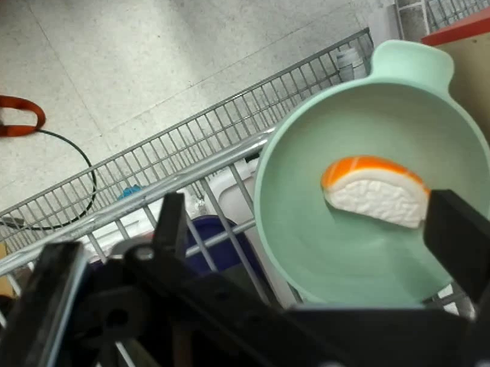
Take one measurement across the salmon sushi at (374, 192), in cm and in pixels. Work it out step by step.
True span: about 3.3 cm
Edges: (368, 216), (383, 158)
Apparent span = sqrt((383 - 368)^2 + (216 - 158)^2) = 60 px
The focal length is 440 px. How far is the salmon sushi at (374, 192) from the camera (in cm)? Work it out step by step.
Distance from the camera = focal length * true span / apparent span = 440 * 3.3 / 60 = 24.2 cm
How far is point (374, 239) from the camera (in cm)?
25.6
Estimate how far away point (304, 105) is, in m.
0.22
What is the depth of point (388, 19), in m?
0.79
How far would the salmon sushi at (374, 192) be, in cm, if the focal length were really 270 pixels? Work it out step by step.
Distance from the camera = focal length * true span / apparent span = 270 * 3.3 / 60 = 14.8 cm
